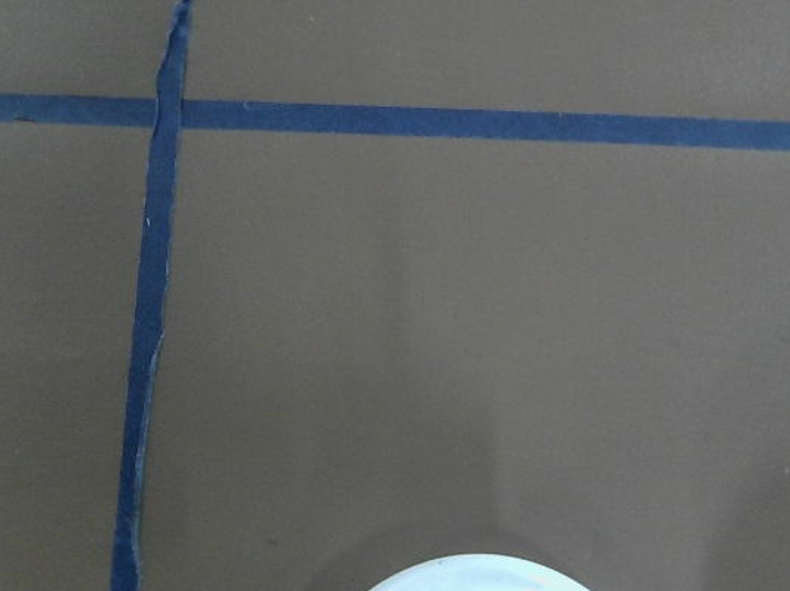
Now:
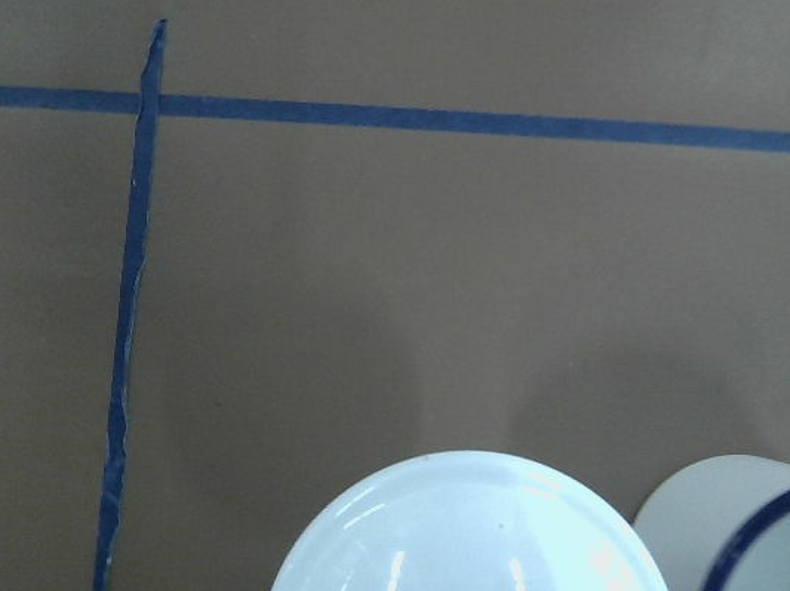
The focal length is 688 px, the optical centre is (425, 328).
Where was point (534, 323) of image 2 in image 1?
[725, 412]
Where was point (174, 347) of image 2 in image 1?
[206, 457]
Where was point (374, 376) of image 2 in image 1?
[497, 495]
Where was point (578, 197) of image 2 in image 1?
[777, 231]
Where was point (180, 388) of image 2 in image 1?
[215, 518]
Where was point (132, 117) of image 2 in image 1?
[145, 132]
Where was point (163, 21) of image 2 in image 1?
[187, 1]
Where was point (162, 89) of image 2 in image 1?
[186, 93]
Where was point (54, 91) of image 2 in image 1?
[35, 98]
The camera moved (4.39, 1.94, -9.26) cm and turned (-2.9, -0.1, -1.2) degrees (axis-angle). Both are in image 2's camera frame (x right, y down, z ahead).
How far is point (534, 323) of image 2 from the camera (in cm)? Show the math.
Match in image 1: (725, 412)
Lens distortion: small
Without the rotation = (725, 412) rotated by (2.9, 0.1, 1.2) degrees = (723, 383)
Disparity in x = 723 − 534 = 189 px
Pixels from centre = 723 − 425 = 298 px
Depth = (focal length × move right − pixels from centre × move ahead) / disparity = (688 × 4.39 − 298 × (-9.26)) / 189 = (3020.32 − (-2759.48)) / 189 = 5779.8 / 189 = 30.6 cm
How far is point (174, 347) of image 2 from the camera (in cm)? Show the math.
Match in image 1: (206, 457)
Lens distortion: small
Without the rotation = (206, 457) rotated by (2.9, 0.1, 1.2) degrees = (207, 417)
Disparity in y = 417 − 347 = 70 px
Pixels from centre = 417 − 328 = 89 px
Depth = (focal length × move down − pixels from centre × move ahead) / disparity = (688 × 1.94 − 89 × (-9.26)) / 70 = (1334.72 − (-824.14)) / 70 = 2158.86 / 70 = 30.8 cm
